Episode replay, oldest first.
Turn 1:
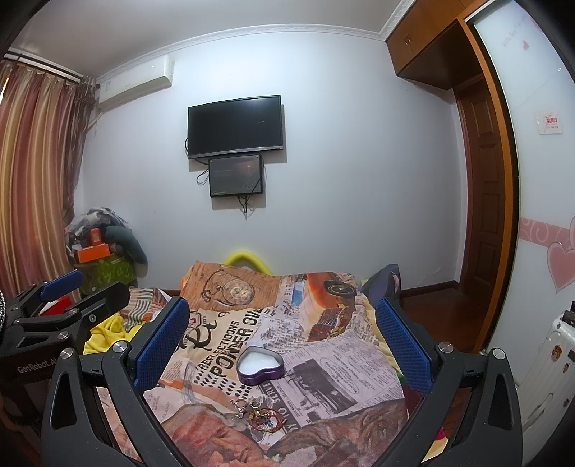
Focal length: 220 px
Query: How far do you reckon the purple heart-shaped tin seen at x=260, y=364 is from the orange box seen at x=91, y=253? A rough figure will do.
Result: 5 feet
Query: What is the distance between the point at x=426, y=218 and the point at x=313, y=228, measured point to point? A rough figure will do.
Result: 3 feet
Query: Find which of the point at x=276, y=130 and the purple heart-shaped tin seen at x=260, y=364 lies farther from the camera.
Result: the point at x=276, y=130
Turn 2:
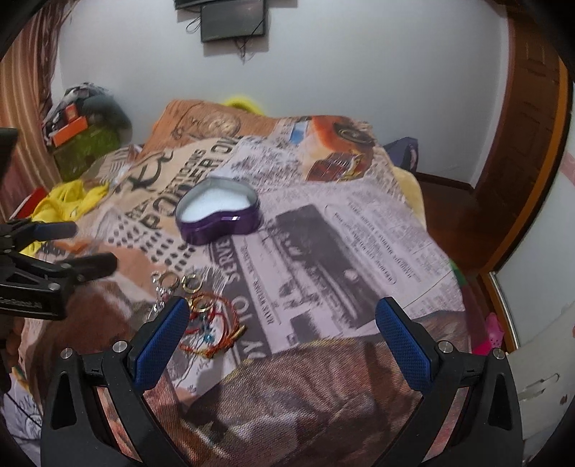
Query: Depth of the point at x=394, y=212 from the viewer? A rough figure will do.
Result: 1 foot
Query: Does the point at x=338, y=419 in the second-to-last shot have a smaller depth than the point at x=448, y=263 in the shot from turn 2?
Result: no
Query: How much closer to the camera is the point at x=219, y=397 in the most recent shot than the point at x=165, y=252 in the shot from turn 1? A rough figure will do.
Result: 5 feet
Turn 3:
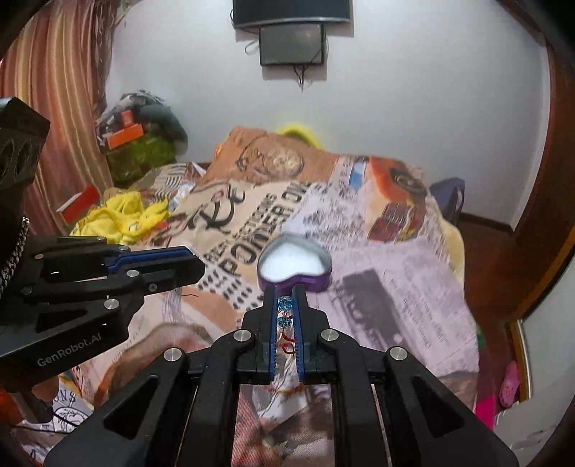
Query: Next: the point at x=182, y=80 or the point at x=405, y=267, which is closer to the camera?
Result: the point at x=405, y=267
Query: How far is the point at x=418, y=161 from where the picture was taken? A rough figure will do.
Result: 4 feet
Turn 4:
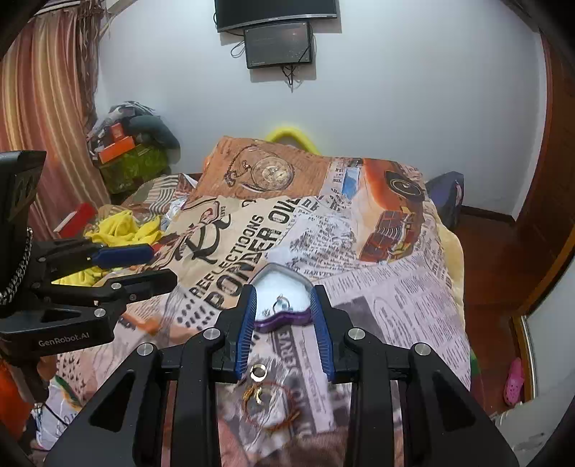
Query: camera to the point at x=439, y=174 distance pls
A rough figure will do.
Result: 4 feet
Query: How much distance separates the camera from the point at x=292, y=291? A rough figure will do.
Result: 1 foot
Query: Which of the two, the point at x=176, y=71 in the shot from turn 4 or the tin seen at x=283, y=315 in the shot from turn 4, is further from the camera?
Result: the point at x=176, y=71 in the shot from turn 4
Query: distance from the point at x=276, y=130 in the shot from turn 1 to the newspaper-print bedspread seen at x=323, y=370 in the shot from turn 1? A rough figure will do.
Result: 5 feet
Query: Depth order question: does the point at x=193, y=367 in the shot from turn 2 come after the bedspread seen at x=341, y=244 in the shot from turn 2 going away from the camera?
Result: no
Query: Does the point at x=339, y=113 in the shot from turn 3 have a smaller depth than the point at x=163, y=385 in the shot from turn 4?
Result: no
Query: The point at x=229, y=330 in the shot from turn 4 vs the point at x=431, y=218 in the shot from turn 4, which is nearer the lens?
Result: the point at x=229, y=330 in the shot from turn 4
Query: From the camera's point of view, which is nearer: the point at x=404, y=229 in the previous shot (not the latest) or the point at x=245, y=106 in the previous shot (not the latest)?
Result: the point at x=404, y=229 in the previous shot (not the latest)
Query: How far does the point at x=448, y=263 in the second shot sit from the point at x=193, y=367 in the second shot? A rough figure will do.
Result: 1 foot
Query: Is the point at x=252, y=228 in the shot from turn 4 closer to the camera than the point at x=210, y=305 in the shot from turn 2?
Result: no
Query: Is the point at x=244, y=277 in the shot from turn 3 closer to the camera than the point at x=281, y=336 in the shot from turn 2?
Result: no
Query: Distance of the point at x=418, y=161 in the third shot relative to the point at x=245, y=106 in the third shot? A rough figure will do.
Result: 4 feet
